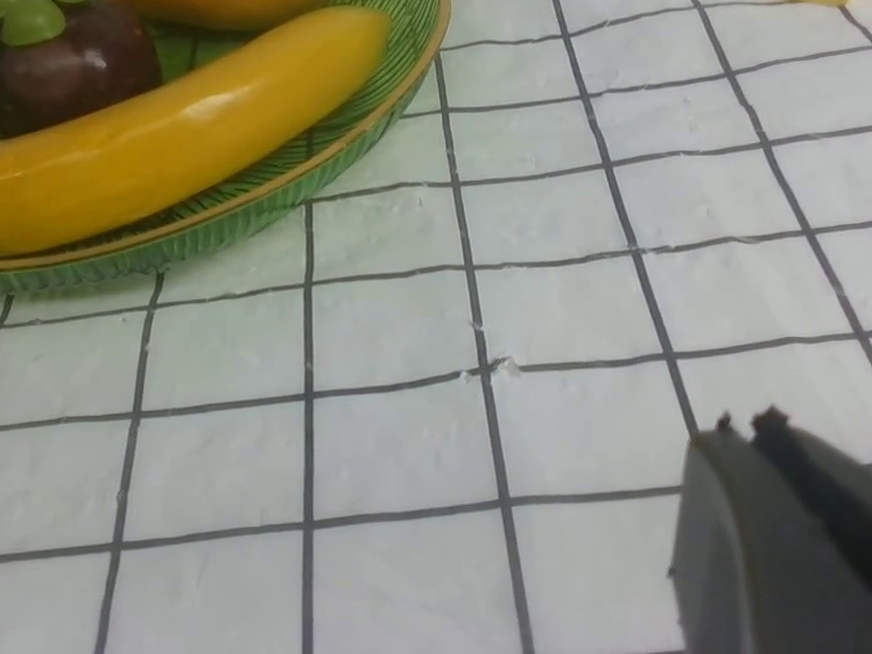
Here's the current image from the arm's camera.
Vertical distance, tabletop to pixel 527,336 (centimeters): 0.0
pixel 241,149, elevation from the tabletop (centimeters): 1.7
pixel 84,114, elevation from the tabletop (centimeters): 3.2
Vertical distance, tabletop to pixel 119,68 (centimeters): 4.0
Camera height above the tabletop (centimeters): 22.0
